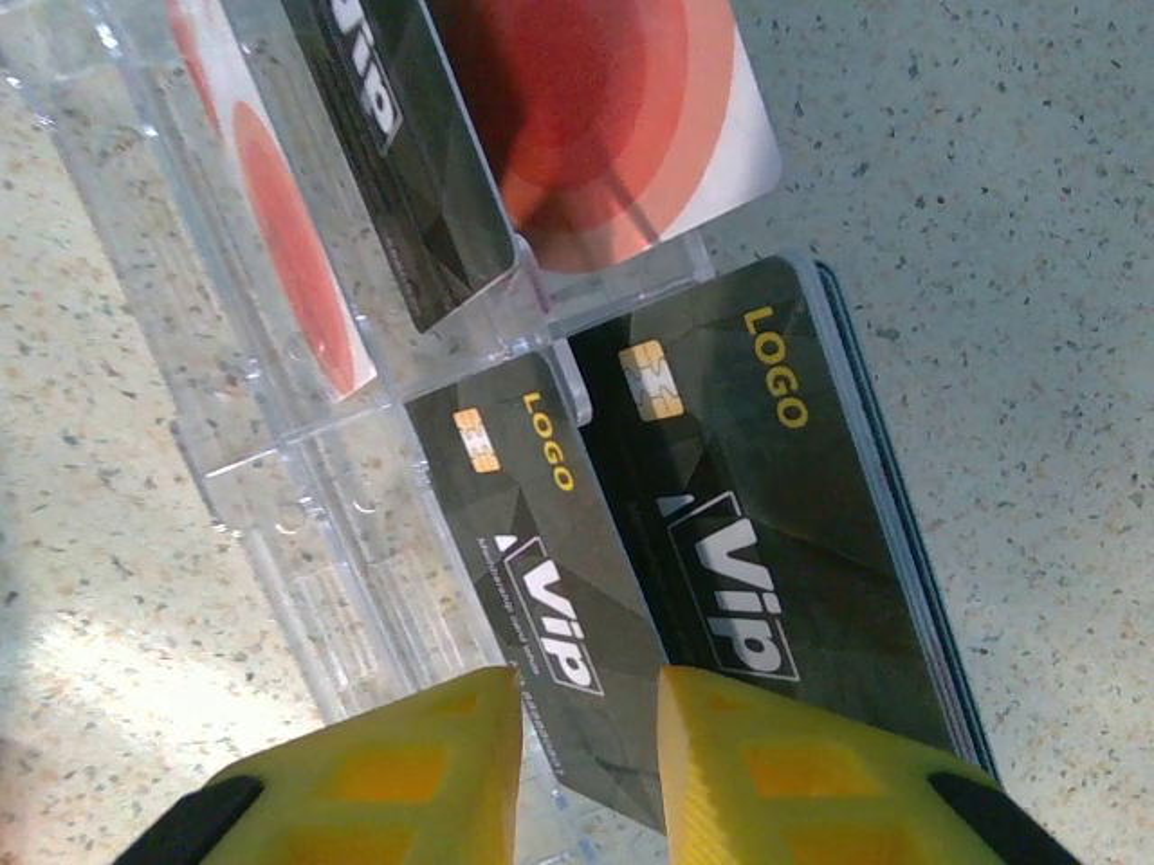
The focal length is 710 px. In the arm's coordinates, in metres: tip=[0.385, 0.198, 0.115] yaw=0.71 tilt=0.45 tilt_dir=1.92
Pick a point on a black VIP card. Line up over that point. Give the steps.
Black VIP card: at (541, 559)
Spot straight below the gripper: (563, 641)
Offset right in the picture ≈ -0.004 m
Offset up in the picture ≈ 0.014 m
Picture right, in the arm's axes = (cos(yaw), sin(yaw)) = (cos(0.71), sin(0.71)) = (0.758, 0.652)
Picture up, in the arm's axes = (-sin(yaw), cos(yaw)) = (-0.652, 0.758)
Move = offset right * picture right + offset up * picture up = -0.004 * (0.758, 0.652) + 0.014 * (-0.652, 0.758) = (-0.012, 0.008) m
New position = tip + move = (0.385, 0.198) + (-0.012, 0.008) = (0.373, 0.206) m
Length of the move = sqrt((-0.012)^2 + 0.008^2) = 0.014 m
Lined up to begin with (within 0.02 m)? 0.014 < 0.02, so yes
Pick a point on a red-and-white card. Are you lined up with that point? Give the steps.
Red-and-white card: at (613, 109)
Spot straight below the gripper: (563, 641)
Offset right in the picture ≈ 0.004 m
Offset up in the picture ≈ 0.078 m
Picture right, in the arm's axes = (cos(yaw), sin(yaw)) = (cos(0.71), sin(0.71)) = (0.758, 0.652)
Picture up, in the arm's axes = (-sin(yaw), cos(yaw)) = (-0.652, 0.758)
Move = offset right * picture right + offset up * picture up = 0.004 * (0.758, 0.652) + 0.078 * (-0.652, 0.758) = (-0.048, 0.062) m
New position = tip + move = (0.385, 0.198) + (-0.048, 0.062) = (0.337, 0.260) m
Length of the move = sqrt((-0.048)^2 + 0.062^2) = 0.078 m
Lined up (within 0.02 m)? 0.078 >= 0.02, so no
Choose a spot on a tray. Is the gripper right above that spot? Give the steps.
Tray: at (271, 451)
Spot straight below the gripper: (563, 641)
Offset right in the picture ≈ -0.065 m
Offset up in the picture ≈ 0.028 m
Picture right, in the arm's axes = (cos(yaw), sin(yaw)) = (cos(0.71), sin(0.71)) = (0.758, 0.652)
Picture up, in the arm's axes = (-sin(yaw), cos(yaw)) = (-0.652, 0.758)
Move = offset right * picture right + offset up * picture up = -0.065 * (0.758, 0.652) + 0.028 * (-0.652, 0.758) = (-0.068, -0.021) m
New position = tip + move = (0.385, 0.198) + (-0.068, -0.021) = (0.317, 0.177) m
Length of the move = sqrt((-0.068)^2 + (-0.021)^2) = 0.071 m
Lined up (within 0.02 m)? 0.071 >= 0.02, so no
